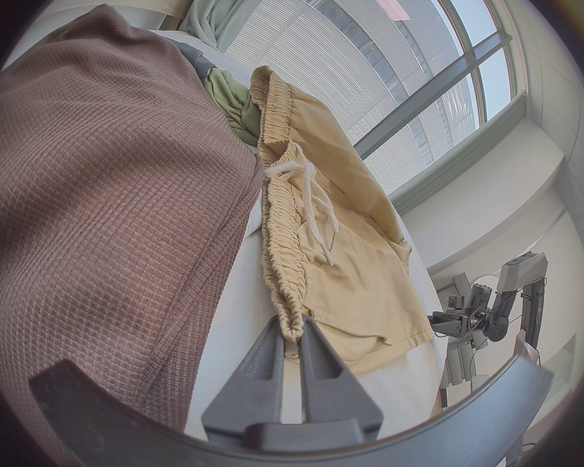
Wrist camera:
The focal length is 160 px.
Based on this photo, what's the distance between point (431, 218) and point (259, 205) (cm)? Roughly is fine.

229 centimetres

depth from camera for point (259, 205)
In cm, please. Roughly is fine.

Depth: 12 centimetres.

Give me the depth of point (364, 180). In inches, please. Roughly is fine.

I'd say 8 inches.

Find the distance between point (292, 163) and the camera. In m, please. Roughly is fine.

I'd estimate 0.13 metres.

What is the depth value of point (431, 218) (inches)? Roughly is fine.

About 64 inches from the camera.

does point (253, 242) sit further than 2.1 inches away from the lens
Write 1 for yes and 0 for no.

1

